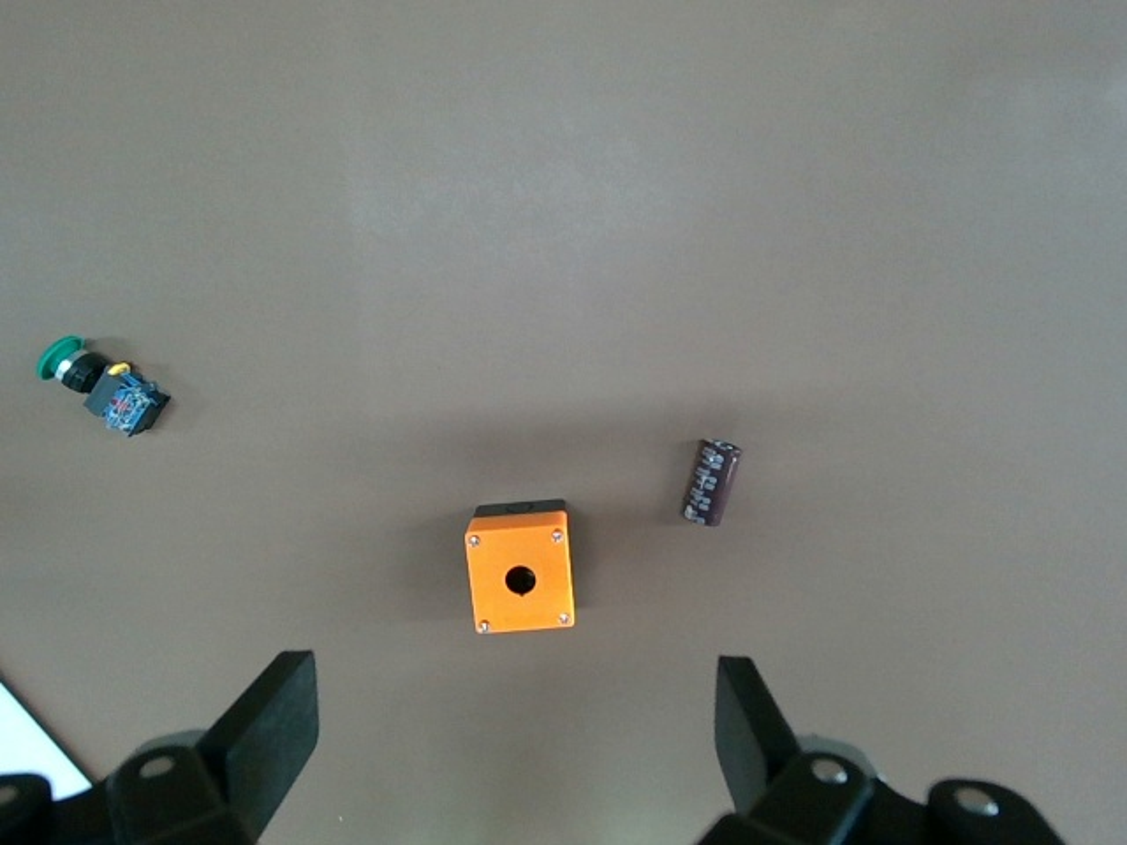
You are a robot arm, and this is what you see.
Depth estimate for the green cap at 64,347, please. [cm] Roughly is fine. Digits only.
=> 48
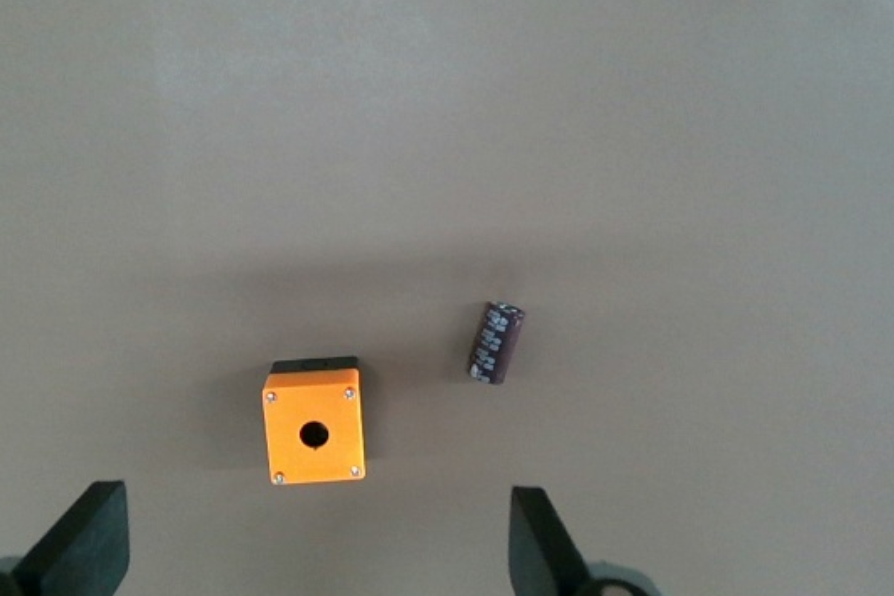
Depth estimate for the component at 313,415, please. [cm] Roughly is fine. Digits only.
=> 49
